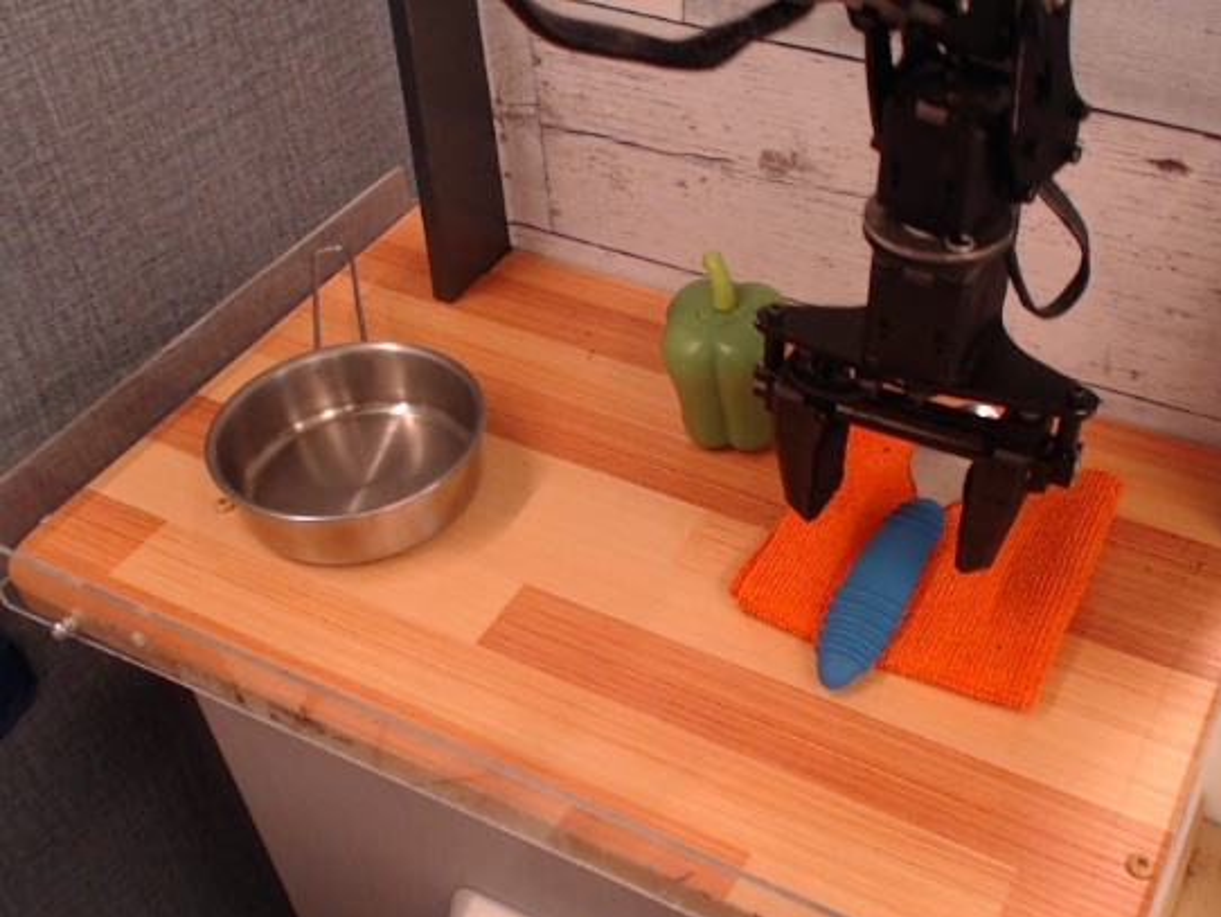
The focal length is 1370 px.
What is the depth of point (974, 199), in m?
0.344
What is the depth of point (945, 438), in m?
0.402
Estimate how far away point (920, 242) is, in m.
0.353
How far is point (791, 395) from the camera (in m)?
0.407
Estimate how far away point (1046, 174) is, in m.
0.355
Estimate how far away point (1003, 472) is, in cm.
38.8
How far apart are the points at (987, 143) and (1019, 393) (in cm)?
7.4
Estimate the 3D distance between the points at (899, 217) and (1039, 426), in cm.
7.4
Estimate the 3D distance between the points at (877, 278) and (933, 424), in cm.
5.1
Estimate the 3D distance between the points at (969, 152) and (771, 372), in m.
0.104
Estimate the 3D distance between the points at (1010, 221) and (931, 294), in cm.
2.7
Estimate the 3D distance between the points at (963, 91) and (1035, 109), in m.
0.021
